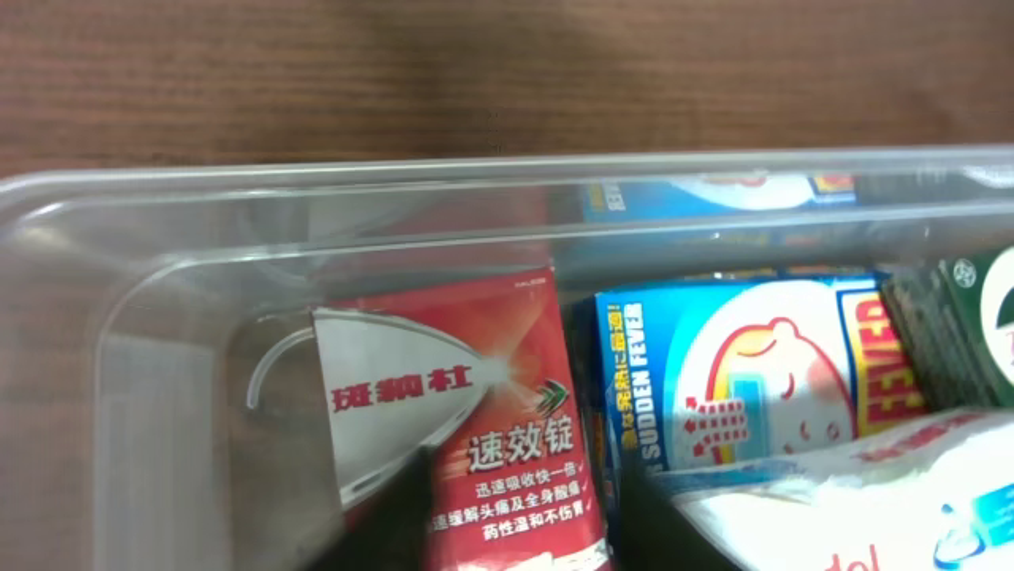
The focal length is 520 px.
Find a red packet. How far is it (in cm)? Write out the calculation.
Position in the image: (446, 356)
Edges: (335, 457), (577, 418)
Size in the image = √((577 - 335)² + (457 - 418)²) = 245 px
Physical size ≈ 6.4 cm
Depth = focal length · physical size / size in the image = 520 · 6.4 / 245 = 13.6 cm
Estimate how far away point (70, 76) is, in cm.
16.4
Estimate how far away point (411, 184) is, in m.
0.090
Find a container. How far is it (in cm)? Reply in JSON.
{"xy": [106, 343], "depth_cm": 15.4}
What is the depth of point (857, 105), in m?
0.240
